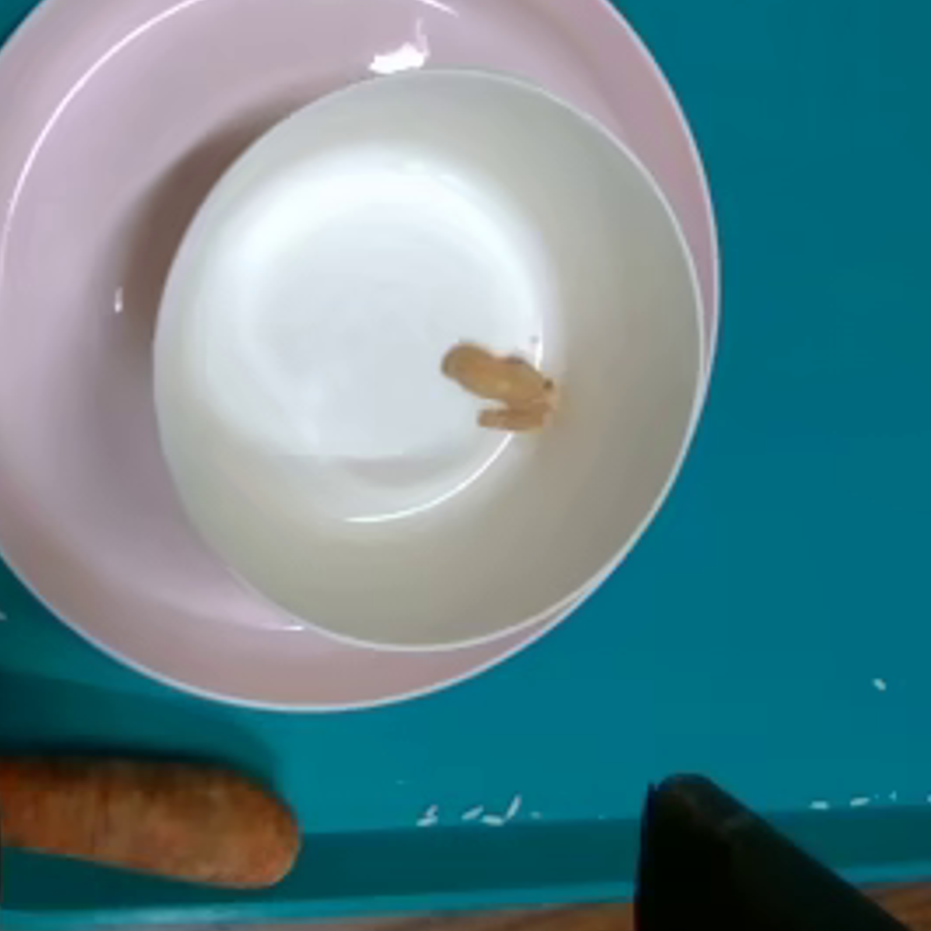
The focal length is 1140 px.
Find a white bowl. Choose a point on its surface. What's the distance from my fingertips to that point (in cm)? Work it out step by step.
Where the fingertips would meet: at (310, 818), depth ≈ 9.5 cm
White bowl: at (439, 218), depth ≈ 27.1 cm
Ahead = object depth - fingertip depth = 27.1 - 9.5 = 17.6 cm
Right of the fingertips ≈ 2.9 cm
Down from the fingertips ≈ -8.1 cm
Distance = √(ahead² + right² + down²) = √(17.6² + 2.9² + (-8.1)²) = 19.6 cm
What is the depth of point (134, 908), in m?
0.270
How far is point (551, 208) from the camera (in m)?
0.260
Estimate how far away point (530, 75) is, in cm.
26.7
